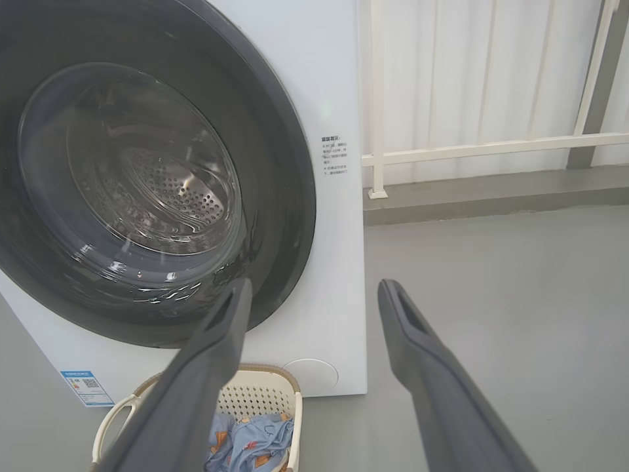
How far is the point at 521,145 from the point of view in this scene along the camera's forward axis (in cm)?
129.7

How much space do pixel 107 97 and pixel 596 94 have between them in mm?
1588

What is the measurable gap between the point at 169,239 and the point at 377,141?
3.227ft

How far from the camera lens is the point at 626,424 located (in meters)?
0.518

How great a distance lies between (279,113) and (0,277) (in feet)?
1.698

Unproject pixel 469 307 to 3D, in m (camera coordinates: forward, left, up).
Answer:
(0.825, -0.398, -0.183)

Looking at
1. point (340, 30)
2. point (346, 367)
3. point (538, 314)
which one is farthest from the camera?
point (538, 314)

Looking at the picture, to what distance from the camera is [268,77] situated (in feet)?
1.036

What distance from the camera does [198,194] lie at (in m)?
0.464

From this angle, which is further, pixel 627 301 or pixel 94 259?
pixel 627 301

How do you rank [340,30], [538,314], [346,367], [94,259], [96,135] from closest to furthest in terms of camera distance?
[340,30] < [96,135] < [94,259] < [346,367] < [538,314]

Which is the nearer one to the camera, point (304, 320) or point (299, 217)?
point (299, 217)

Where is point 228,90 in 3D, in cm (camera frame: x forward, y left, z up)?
(33.0, 8.7, 14.6)

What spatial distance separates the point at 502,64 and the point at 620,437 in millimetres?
1189

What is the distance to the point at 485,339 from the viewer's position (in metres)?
0.724

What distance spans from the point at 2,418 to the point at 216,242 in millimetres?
692

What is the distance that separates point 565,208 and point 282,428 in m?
1.338

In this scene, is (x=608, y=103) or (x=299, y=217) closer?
(x=299, y=217)

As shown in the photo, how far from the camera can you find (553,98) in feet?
4.071

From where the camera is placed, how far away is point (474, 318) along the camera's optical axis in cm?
78.5

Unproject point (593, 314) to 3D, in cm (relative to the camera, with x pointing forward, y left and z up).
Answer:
(75.3, -66.4, -18.7)

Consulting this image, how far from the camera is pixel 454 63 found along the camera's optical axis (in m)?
1.207

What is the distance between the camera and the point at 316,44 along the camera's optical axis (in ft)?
1.139
